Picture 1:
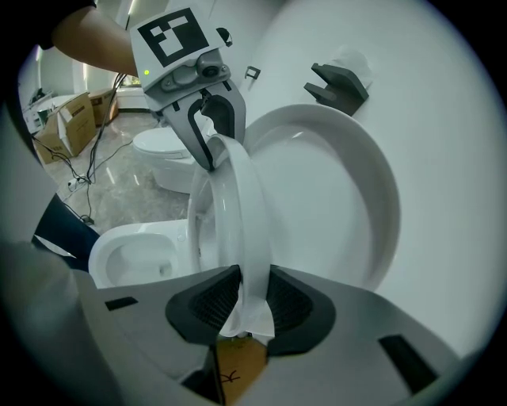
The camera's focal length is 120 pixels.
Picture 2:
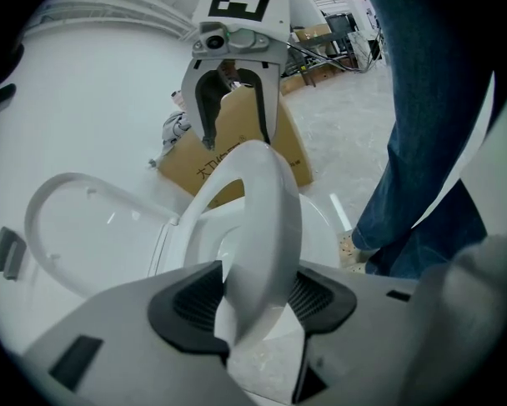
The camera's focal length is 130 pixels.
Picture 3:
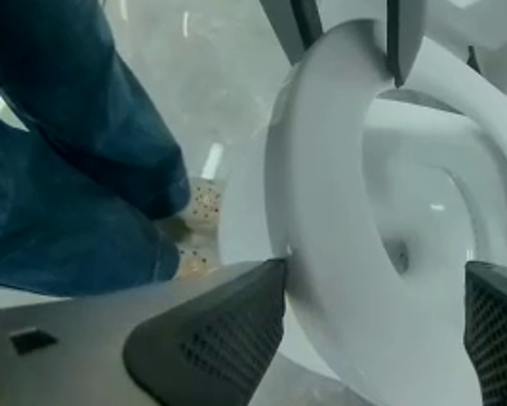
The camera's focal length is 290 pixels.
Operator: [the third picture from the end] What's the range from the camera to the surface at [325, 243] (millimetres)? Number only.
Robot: 126
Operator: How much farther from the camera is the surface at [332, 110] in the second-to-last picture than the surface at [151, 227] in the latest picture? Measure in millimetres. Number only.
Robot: 449
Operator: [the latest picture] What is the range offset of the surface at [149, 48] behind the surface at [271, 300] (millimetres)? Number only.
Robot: 696
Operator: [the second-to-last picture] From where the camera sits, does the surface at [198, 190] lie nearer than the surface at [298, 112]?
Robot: yes
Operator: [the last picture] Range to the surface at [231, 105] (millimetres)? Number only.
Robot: 766
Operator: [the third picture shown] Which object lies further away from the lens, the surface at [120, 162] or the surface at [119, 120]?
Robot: surface at [120, 162]
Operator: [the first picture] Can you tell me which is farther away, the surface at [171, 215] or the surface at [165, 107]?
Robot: surface at [171, 215]
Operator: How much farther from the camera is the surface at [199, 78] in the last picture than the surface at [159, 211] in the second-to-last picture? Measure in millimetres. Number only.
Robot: 362
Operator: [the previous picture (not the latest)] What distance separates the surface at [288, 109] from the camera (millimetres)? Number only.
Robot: 466
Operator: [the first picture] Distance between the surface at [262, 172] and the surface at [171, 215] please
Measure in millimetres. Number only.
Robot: 926
